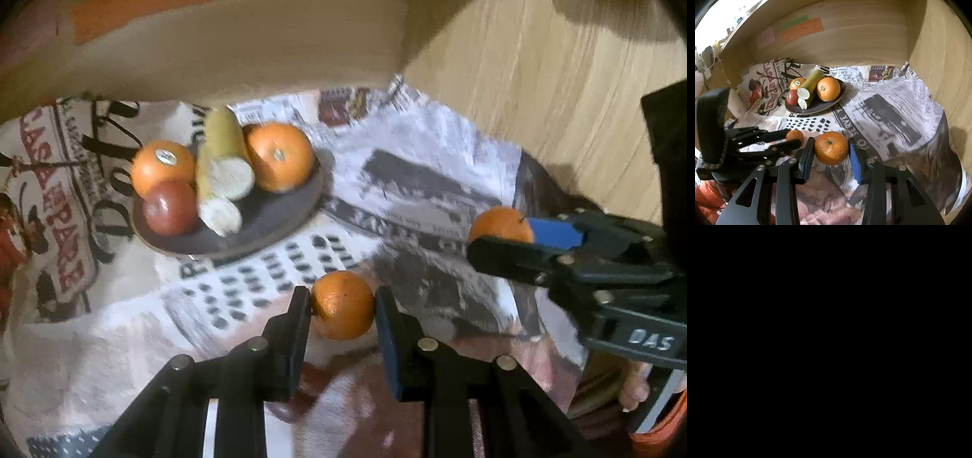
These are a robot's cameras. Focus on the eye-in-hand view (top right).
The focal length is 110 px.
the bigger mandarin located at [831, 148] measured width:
3.4 cm
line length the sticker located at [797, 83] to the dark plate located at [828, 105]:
13.6 cm
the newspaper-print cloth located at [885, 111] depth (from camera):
22.9 cm
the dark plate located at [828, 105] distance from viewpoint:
26.1 cm
